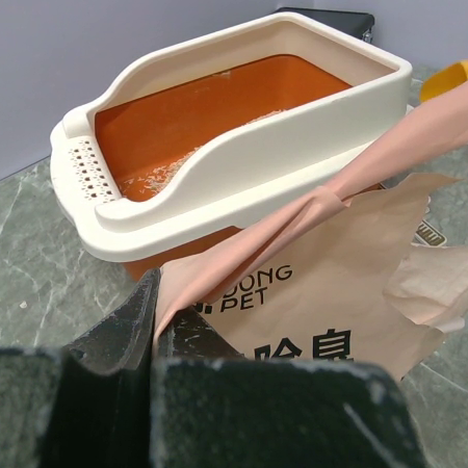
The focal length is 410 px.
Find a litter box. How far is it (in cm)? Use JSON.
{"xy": [201, 127], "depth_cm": 60.9}
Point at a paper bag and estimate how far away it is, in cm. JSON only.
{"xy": [352, 292], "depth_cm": 16.8}
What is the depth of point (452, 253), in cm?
21.9
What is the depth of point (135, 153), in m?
0.59
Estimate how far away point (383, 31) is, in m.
0.79
